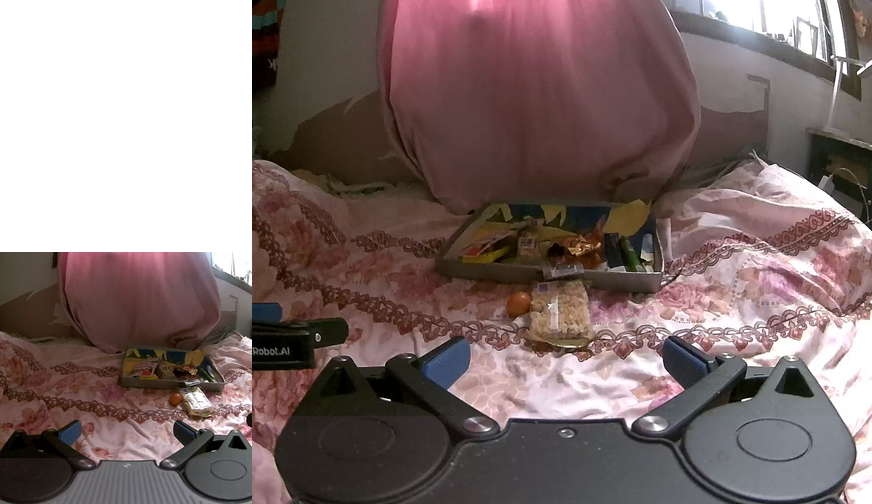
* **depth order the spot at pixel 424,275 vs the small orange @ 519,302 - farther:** the spot at pixel 424,275
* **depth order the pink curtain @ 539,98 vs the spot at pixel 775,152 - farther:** the spot at pixel 775,152
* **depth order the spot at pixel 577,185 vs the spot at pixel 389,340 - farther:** the spot at pixel 577,185
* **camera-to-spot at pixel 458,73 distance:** 69 centimeters
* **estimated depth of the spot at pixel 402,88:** 63 centimeters
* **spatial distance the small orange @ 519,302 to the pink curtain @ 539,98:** 54 centimeters
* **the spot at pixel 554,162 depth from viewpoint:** 78 centimeters
